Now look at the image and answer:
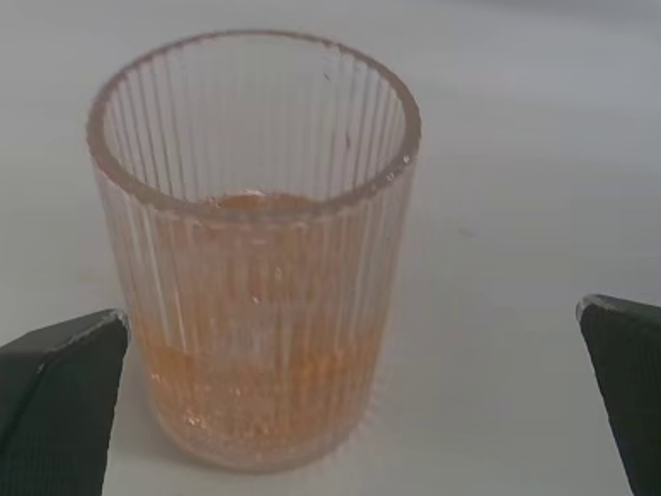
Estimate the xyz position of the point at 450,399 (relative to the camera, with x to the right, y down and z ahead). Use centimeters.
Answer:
(3.5, 4.5, 20.0)

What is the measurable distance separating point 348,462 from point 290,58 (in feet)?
0.357

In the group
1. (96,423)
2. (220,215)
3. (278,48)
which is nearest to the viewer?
(96,423)

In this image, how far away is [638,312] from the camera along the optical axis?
0.090m

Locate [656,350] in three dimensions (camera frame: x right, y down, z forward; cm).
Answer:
(4.0, 1.3, 8.4)

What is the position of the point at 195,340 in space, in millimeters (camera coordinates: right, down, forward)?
(-31, 21, 149)

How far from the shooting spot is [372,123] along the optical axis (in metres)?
0.161

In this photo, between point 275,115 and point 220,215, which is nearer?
point 220,215

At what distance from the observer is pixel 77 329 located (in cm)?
8.5

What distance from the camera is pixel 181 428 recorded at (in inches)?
6.98

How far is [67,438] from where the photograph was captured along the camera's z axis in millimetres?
75

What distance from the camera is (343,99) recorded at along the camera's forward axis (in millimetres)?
167

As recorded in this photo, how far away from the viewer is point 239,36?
16.8 centimetres

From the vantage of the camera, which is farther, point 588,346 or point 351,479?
point 351,479

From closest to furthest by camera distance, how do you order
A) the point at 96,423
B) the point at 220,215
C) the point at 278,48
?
the point at 96,423 → the point at 220,215 → the point at 278,48

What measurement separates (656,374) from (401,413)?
0.118m

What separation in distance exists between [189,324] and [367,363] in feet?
0.185

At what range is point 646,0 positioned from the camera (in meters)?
0.398

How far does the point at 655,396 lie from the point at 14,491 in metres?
0.074

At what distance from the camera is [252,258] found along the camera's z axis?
13.1cm

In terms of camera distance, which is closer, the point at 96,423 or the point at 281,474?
the point at 96,423

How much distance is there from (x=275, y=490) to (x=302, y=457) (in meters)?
0.012
